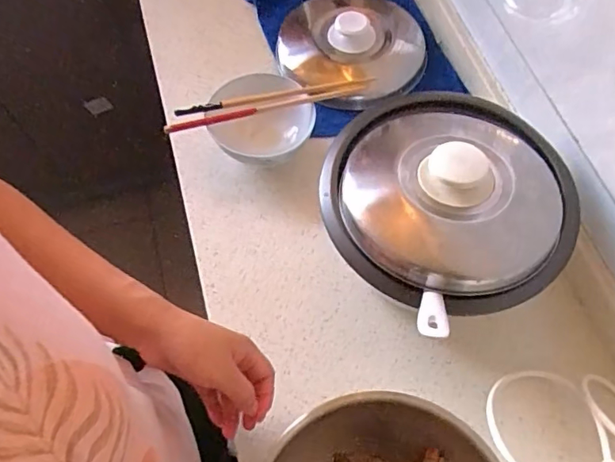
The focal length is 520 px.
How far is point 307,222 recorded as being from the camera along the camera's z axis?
616 millimetres

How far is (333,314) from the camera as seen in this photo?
0.564m

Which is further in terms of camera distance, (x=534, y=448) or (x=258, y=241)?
(x=258, y=241)

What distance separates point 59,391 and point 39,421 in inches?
0.52

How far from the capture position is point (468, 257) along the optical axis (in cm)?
42.4

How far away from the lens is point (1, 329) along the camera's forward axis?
219 mm

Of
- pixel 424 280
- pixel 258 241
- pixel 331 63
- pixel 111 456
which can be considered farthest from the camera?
pixel 331 63

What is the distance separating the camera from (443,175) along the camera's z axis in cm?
44.3

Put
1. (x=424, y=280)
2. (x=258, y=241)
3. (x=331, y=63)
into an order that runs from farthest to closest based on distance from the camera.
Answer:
1. (x=331, y=63)
2. (x=258, y=241)
3. (x=424, y=280)

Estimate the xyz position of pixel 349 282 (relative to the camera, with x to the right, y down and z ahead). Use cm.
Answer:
(4.8, 5.7, 58.3)

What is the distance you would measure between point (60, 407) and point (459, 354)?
1.334 feet

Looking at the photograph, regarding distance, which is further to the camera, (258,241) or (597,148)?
(258,241)

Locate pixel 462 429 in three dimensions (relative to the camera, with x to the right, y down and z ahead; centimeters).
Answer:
(13.1, 16.7, 43.1)

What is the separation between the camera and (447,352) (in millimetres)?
532

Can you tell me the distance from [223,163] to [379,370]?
31.6cm

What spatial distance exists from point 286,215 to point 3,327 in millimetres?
417

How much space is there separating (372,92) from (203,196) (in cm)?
25.7

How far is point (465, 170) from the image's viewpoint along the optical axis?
0.437m

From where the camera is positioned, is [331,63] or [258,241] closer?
[258,241]

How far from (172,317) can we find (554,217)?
1.106ft

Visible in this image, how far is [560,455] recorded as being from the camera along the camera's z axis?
0.486 metres

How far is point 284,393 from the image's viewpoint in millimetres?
523

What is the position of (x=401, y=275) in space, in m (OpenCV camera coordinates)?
(0.081, 0.038, 0.441)
